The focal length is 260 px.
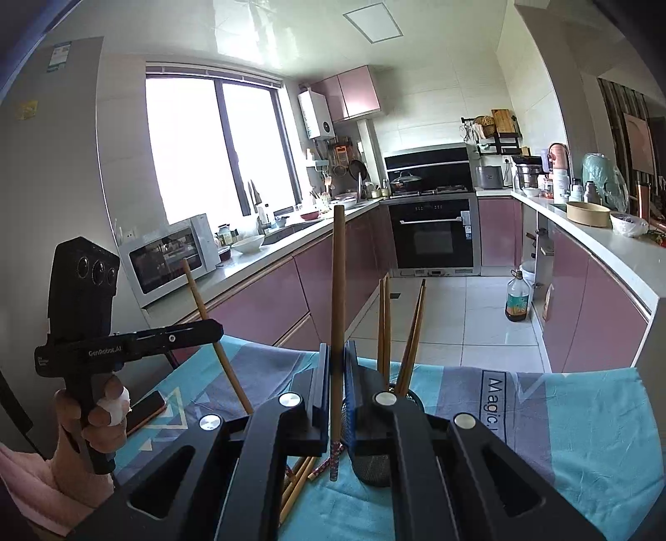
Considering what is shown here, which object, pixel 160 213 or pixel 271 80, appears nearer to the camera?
pixel 160 213

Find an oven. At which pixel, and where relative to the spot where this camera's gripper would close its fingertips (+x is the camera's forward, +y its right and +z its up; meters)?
(434, 237), offset (1.984, 0.883, 0.484)

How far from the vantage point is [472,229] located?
6.264 ft

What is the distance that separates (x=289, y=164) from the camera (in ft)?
7.092

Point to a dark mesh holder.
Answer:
(370, 470)

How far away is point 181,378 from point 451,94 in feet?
9.566

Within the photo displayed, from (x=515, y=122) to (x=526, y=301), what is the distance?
5.852 feet

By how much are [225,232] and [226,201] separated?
29.5 centimetres

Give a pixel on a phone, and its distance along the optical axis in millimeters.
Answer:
[146,410], 362 millimeters

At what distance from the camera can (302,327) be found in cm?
122.9

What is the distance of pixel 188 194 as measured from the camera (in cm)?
131.1

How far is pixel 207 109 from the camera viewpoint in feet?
4.322

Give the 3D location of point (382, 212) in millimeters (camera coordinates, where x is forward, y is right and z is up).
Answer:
(2224, 431, 684)

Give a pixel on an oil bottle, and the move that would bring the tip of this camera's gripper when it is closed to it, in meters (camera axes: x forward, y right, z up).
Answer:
(517, 301), offset (1.200, 1.163, -0.053)

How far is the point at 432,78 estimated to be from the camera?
1.780 meters

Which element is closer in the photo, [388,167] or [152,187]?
[152,187]

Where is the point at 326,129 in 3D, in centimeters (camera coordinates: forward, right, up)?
(217.7, -8.2, 156.2)

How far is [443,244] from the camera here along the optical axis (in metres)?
2.102

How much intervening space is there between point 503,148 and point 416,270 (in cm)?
156.7

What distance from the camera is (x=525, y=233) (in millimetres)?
1470

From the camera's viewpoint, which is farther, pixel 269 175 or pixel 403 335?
pixel 269 175
